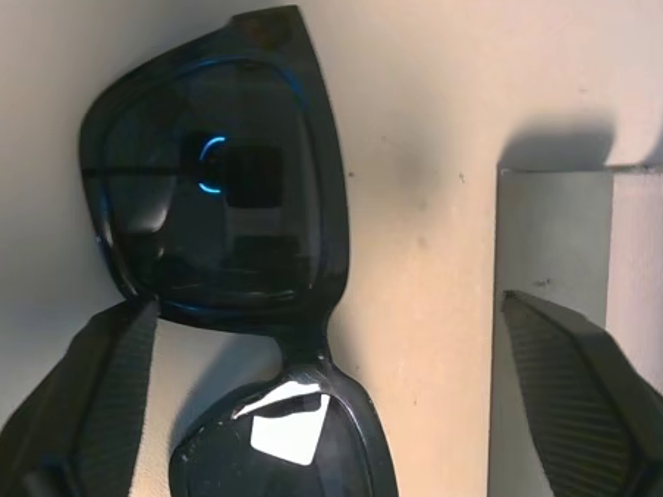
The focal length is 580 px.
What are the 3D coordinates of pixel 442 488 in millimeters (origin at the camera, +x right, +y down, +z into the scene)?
(34, 74, 176)

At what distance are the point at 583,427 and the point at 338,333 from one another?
0.067 m

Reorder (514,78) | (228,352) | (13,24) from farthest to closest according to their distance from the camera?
1. (514,78)
2. (228,352)
3. (13,24)

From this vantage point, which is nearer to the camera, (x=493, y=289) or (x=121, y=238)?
(x=121, y=238)

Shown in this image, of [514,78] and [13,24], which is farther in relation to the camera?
[514,78]

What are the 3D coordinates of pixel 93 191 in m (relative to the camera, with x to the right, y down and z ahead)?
(-0.050, -0.012, 0.117)

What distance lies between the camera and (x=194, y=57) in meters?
0.121

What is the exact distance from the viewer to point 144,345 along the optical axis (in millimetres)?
110

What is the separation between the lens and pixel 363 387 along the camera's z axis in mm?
148

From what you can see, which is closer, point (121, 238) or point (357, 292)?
point (121, 238)

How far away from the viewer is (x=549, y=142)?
0.185 m

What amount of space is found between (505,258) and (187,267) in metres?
0.100

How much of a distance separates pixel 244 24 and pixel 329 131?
0.097ft

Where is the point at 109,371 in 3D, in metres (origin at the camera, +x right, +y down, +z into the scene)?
(-0.036, 0.020, 0.090)

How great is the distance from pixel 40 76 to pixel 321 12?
6.6cm

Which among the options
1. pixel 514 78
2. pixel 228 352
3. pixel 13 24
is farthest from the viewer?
pixel 514 78

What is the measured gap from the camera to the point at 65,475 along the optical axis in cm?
7.2

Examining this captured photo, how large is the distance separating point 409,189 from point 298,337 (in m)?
0.052

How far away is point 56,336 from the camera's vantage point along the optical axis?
0.115 meters

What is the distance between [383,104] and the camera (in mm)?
152

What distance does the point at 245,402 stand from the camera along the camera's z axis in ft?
0.443

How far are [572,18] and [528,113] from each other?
34mm

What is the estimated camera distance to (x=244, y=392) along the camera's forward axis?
136mm
